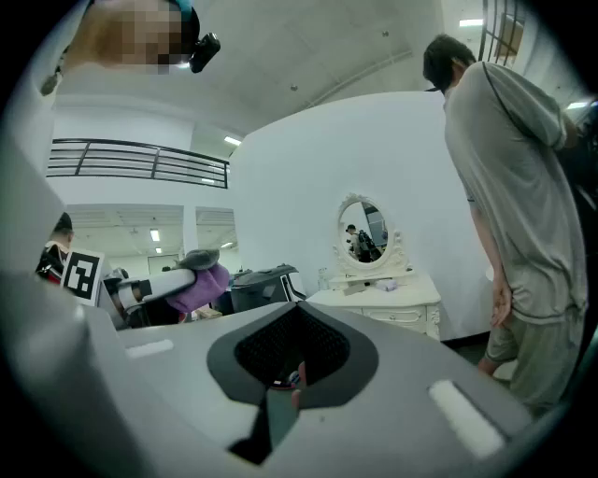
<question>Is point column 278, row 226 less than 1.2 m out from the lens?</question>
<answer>no</answer>
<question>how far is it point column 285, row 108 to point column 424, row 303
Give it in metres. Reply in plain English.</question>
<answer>I get 5.08 m.</answer>
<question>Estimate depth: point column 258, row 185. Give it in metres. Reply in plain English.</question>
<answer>About 2.11 m.</answer>
